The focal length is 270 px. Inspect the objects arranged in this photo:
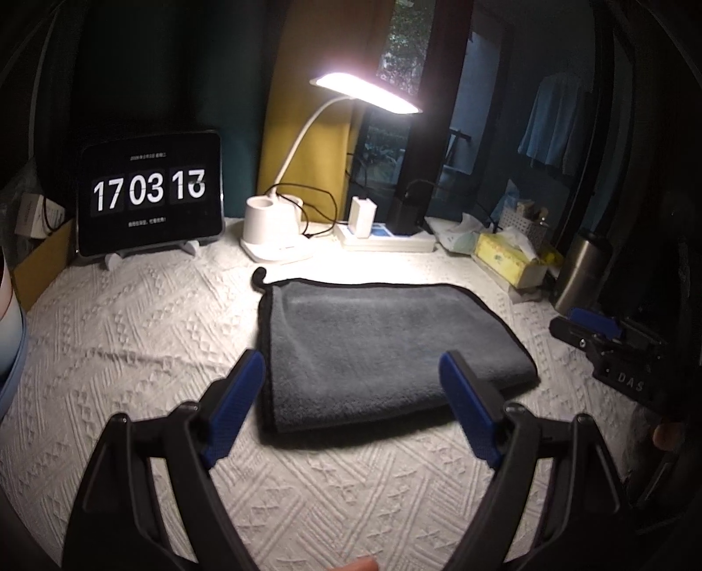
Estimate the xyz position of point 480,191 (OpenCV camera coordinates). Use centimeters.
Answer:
(117.2, -82.0, 209.8)

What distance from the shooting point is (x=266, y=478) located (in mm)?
142

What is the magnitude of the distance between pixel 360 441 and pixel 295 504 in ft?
0.238

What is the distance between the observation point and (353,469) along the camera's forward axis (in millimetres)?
161

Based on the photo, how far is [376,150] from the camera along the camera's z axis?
245.2 centimetres

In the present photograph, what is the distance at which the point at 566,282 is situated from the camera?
0.381 meters

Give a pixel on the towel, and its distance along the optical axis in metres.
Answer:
[386, 347], 0.261 metres

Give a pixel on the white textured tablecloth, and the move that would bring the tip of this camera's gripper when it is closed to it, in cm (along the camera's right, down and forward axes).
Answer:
(131, 334), offset (-22.0, 1.6, 7.3)

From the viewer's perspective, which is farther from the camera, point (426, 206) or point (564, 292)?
point (426, 206)

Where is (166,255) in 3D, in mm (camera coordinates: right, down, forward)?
(-264, -41, 324)

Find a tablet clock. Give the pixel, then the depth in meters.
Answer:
(149,193), 0.301 meters

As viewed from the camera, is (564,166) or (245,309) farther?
(564,166)

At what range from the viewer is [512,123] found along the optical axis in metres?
1.602

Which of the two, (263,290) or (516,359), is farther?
(263,290)

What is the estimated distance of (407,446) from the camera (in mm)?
183

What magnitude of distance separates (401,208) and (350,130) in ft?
0.532

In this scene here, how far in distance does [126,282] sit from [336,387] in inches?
11.55

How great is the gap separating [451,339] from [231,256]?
310 millimetres

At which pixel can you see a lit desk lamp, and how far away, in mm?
[364,92], 229 mm

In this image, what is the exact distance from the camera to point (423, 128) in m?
0.533

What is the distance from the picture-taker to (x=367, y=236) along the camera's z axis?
448 millimetres
